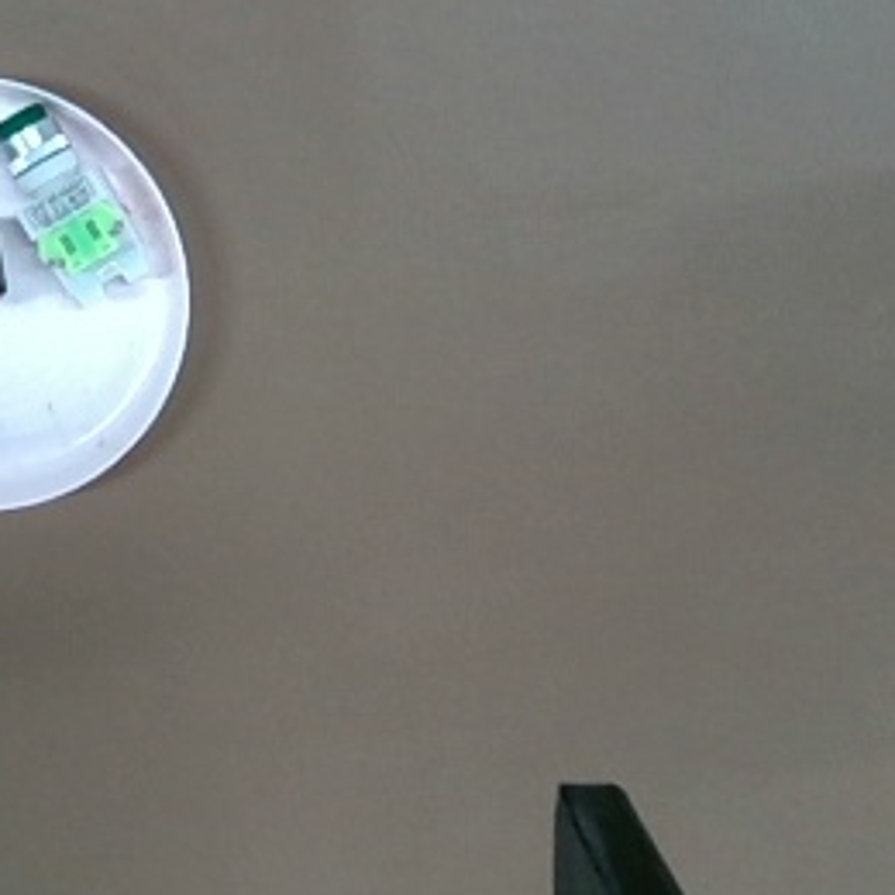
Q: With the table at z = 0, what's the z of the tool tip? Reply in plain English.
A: The tips are 0.414 meters up.
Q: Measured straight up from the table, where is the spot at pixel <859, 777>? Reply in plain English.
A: Its height is 0.000 meters.
